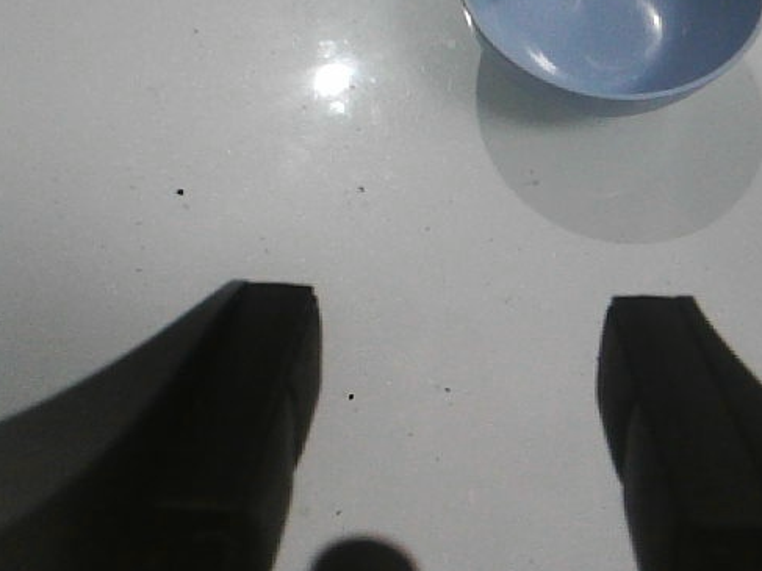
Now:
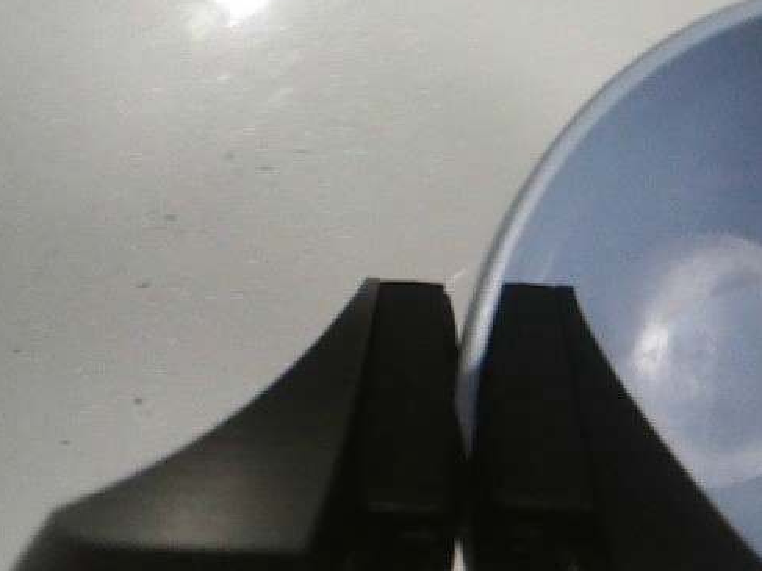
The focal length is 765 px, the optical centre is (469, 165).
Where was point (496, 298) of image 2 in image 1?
on the gripper
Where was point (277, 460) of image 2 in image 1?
on the gripper
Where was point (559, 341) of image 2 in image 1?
on the gripper
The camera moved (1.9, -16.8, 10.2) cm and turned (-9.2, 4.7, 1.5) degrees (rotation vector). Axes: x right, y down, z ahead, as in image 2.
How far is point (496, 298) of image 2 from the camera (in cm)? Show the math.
Match in image 1: it moves with the camera, so can't triangulate
Depth ~ 10.8 cm
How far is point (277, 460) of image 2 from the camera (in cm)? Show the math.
Match in image 1: it moves with the camera, so can't triangulate
Depth ~ 7.2 cm
